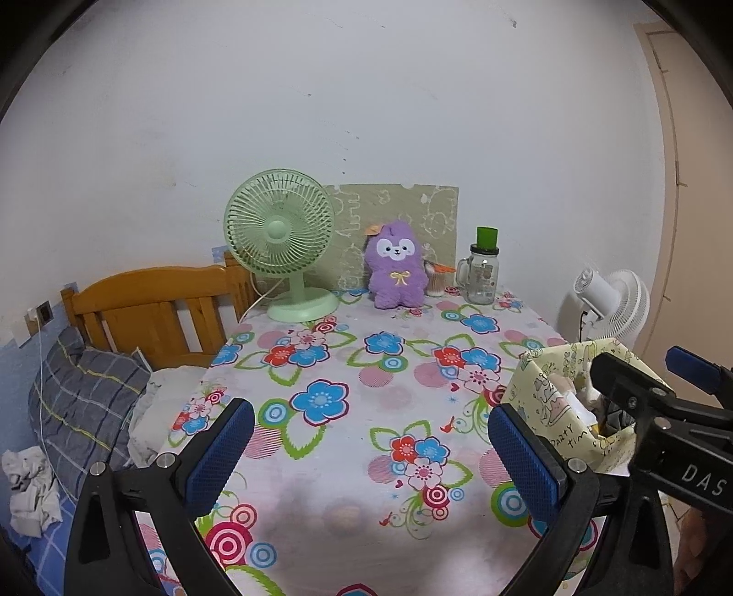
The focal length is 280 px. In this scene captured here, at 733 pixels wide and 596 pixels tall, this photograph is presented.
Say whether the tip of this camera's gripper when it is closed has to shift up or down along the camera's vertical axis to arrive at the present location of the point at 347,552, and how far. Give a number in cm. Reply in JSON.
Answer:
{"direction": "down", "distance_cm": 17.3}

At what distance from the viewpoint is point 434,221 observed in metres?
0.71

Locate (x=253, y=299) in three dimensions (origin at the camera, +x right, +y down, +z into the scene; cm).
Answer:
(-32.3, -5.9, 73.7)

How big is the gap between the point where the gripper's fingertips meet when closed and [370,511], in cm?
18.2

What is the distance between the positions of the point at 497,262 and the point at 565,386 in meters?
0.41

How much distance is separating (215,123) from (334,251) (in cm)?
50.9

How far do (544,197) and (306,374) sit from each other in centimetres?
82.3

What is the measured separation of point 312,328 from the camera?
0.57 m

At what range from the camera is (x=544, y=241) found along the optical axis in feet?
2.44

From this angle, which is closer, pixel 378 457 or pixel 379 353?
pixel 378 457

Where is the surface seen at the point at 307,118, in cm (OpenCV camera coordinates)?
(-15.7, -50.7, 56.6)

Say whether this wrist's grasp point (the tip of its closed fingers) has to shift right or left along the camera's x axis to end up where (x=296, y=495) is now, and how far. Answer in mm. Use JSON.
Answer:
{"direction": "left", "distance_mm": 76}

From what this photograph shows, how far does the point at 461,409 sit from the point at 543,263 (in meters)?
0.68

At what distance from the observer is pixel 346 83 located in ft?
1.73

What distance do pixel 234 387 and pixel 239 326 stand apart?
22.7 cm

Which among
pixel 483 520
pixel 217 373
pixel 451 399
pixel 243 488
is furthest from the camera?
pixel 217 373

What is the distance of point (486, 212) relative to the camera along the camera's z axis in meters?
0.70

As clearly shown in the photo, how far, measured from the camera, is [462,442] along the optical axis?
0.30 meters

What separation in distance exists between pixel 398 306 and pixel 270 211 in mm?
358

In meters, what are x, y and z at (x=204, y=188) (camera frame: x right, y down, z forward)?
(-0.453, -0.361, 0.613)

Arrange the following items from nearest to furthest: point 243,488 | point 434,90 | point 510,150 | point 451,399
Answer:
point 243,488
point 451,399
point 434,90
point 510,150

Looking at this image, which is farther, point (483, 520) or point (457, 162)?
point (457, 162)

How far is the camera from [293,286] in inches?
24.93

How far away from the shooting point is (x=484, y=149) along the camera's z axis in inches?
24.48

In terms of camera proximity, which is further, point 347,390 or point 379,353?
point 379,353

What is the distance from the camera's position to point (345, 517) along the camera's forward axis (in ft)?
0.74

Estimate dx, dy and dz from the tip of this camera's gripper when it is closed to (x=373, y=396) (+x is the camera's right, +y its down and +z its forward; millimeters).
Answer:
(5, 72, 258)
